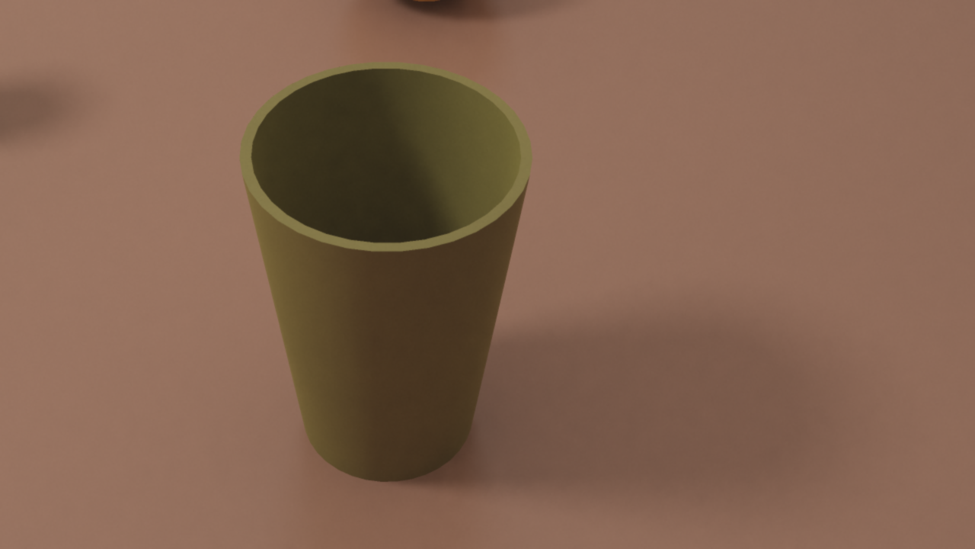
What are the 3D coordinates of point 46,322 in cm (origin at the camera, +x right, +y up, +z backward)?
(-14.7, -1.6, -46.4)

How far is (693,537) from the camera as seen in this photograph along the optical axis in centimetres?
41.6

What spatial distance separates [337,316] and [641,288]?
0.16m

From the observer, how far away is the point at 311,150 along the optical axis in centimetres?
39.7

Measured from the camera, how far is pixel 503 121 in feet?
1.25

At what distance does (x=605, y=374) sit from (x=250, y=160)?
0.15m

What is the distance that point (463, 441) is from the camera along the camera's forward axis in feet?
1.43

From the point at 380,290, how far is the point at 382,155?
0.07 metres

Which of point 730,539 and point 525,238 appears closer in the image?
point 730,539

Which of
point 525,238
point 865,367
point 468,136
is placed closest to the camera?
point 468,136

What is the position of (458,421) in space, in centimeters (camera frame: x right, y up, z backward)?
(-0.9, -4.4, -41.7)

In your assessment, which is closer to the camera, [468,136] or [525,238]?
[468,136]

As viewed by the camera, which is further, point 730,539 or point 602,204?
point 602,204

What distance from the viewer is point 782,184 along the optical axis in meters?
0.53

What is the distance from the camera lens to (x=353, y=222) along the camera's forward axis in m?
0.42

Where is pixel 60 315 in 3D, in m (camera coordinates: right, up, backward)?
(-0.143, -0.014, -0.467)

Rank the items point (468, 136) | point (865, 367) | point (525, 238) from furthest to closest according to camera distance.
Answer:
1. point (525, 238)
2. point (865, 367)
3. point (468, 136)

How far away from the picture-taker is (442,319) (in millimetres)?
367

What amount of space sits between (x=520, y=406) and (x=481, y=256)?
10.4 cm

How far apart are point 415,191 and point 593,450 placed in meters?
0.10

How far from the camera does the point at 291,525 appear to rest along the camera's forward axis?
1.352ft

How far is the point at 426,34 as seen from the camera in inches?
23.16

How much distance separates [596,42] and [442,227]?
19.8 cm
